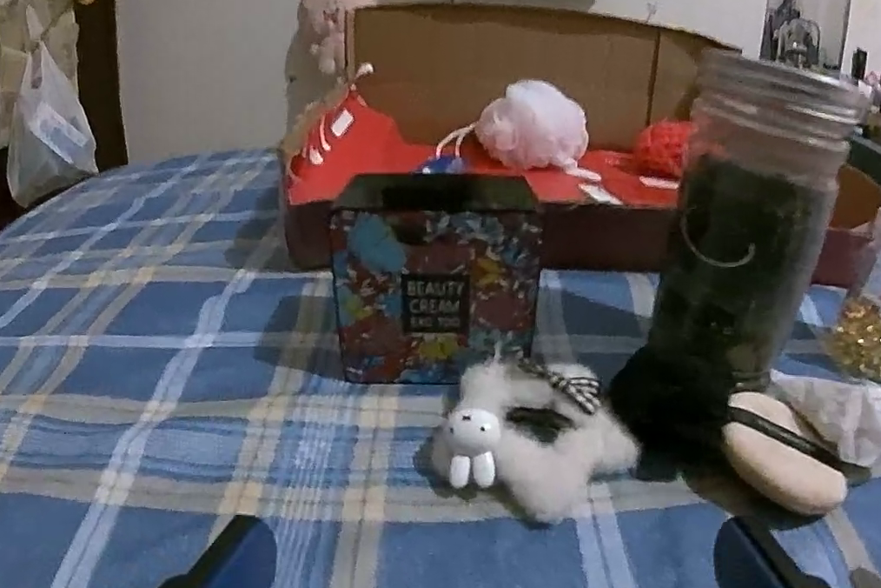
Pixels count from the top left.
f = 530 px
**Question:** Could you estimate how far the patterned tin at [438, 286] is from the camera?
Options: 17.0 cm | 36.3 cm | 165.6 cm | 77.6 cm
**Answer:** 17.0 cm

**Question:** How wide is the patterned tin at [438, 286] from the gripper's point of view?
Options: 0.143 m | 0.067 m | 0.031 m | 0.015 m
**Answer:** 0.067 m

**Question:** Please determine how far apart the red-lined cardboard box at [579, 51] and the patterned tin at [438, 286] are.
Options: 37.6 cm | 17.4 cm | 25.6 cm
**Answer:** 37.6 cm

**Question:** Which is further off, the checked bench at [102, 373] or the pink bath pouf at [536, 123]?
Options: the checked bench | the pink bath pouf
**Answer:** the pink bath pouf

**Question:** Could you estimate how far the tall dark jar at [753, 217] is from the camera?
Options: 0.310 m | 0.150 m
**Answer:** 0.150 m

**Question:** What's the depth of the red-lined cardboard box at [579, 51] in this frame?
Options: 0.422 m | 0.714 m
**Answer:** 0.422 m

